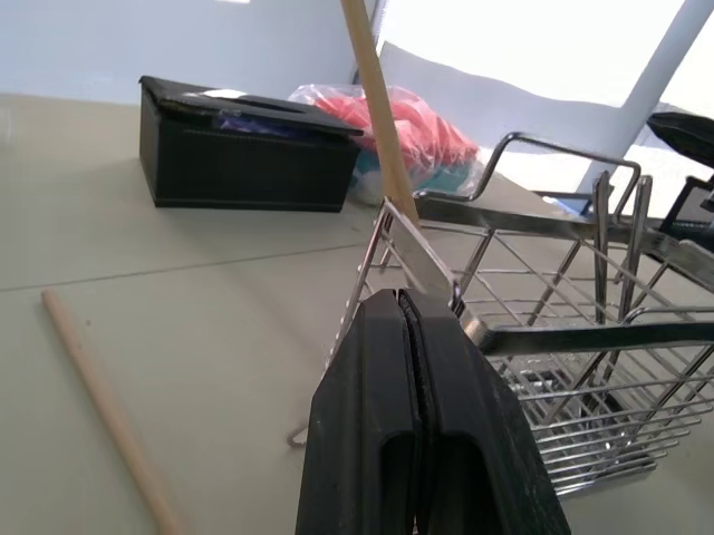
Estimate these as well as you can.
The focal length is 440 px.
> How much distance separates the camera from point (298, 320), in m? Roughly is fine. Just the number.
0.32
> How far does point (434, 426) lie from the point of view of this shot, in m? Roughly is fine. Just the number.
0.06
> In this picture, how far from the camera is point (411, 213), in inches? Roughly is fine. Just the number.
7
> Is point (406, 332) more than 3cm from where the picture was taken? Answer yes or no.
Yes
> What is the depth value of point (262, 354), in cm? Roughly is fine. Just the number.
28
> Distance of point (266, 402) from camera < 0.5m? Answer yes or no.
Yes
